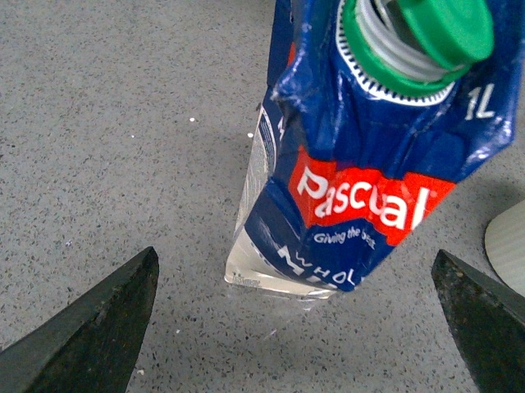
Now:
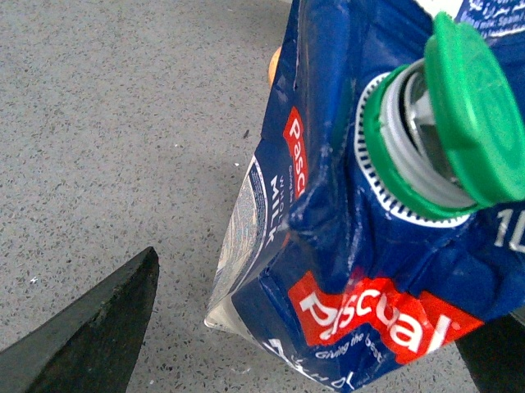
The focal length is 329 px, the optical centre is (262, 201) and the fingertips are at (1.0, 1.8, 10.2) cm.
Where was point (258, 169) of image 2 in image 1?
[267, 118]
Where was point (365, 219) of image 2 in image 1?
[348, 101]
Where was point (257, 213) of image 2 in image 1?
[268, 160]
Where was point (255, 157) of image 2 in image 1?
[262, 108]
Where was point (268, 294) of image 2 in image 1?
[273, 199]
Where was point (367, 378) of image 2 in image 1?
[364, 270]
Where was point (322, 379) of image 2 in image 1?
[325, 274]
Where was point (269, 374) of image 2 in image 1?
[287, 325]
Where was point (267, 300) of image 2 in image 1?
[272, 205]
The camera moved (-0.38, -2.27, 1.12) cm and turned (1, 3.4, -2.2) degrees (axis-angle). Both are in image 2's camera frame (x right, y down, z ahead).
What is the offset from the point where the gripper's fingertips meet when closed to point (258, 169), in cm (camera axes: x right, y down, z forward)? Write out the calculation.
In image 1: (267, 118)
Lens distortion: small
With the camera's turn undone = (267, 118) rotated by (-1, -3.4, 2.2) degrees = (251, 124)
Disparity in y = 124 − 169 = -45 px
Pixels from centre = 124 − 201 = -77 px
Depth = (focal length × move down − pixels from centre × move ahead) ÷ disparity = (329 × (-2.27) − (-77) × 1.12) ÷ (-45) = (-746.83 − (-86.24)) ÷ (-45) = -660.59 ÷ (-45) = 14.7 cm
Right of the camera = (x − centre x) × depth ÷ focal length = (258 − 262) × 14.7 ÷ 329 = -0.2 cm
Down from the camera = (y − centre y) × depth ÷ focal length = (169 − 201) × 14.7 ÷ 329 = -1.4 cm
Offset = (right, down, depth) − fingertips = (-0.2, -1.4, 14.7) − (1.0, 1.8, 10.2) = (-1.2, -3.2, 4.5) cm
Between the fingers? no
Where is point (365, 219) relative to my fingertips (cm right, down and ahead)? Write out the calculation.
In image 1: (348, 101)
Lens distortion: small
With the camera's turn undone = (348, 101) rotated by (-1, -3.4, 2.2) degrees = (331, 112)
Disparity in y = 112 − 219 = -107 px
Pixels from centre = 112 − 201 = -89 px
Depth = (focal length × move down − pixels from centre × move ahead) ÷ disparity = (329 × (-2.27) − (-89) × 1.12) ÷ (-107) = (-746.83 − (-99.68)) ÷ (-107) = -647.15 ÷ (-107) = 6.0 cm
Right of the camera = (x − centre x) × depth ÷ focal length = (365 − 262) × 6.0 ÷ 329 = 1.9 cm
Down from the camera = (y − centre y) × depth ÷ focal length = (219 − 201) × 6.0 ÷ 329 = 0.3 cm
Offset = (right, down, depth) − fingertips = (1.9, 0.3, 6.0) − (1.0, 1.8, 10.2) = (0.9, -1.5, -4.2) cm
Between the fingers? no
